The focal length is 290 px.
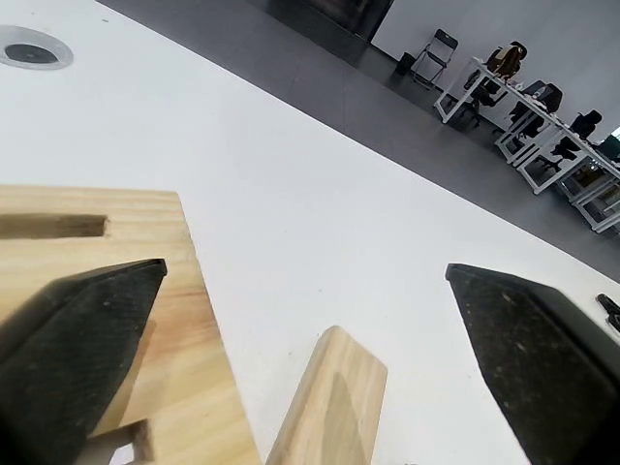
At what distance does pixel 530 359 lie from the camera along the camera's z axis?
2.50 inches

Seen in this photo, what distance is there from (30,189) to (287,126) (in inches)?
10.11

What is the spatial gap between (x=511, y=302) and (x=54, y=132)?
0.251 meters

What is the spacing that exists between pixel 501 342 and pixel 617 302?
2.236ft

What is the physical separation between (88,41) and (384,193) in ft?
1.059

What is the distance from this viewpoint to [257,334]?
0.529 ft

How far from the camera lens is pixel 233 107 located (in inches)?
12.14

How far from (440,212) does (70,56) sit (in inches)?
16.29

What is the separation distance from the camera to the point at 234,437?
105mm

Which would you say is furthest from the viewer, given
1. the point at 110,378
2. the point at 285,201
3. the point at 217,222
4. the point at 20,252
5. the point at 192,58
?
the point at 192,58

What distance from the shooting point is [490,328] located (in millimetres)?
76

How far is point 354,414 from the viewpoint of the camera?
0.136 meters

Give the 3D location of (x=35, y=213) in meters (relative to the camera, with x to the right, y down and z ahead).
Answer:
(-0.116, -0.015, 0.124)

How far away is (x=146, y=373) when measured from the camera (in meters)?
0.102

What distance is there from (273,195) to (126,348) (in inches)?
7.29

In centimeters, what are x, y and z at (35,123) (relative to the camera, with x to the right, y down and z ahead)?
(-17.0, -7.8, 18.1)

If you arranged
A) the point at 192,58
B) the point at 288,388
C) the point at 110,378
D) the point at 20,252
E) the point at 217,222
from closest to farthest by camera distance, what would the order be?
the point at 110,378 → the point at 20,252 → the point at 288,388 → the point at 217,222 → the point at 192,58

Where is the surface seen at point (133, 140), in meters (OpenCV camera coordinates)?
(-0.126, -0.078, 0.211)

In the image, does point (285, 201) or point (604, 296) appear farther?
point (604, 296)

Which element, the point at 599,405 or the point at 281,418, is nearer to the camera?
the point at 599,405

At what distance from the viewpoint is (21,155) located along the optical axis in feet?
0.528

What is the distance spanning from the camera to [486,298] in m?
0.078
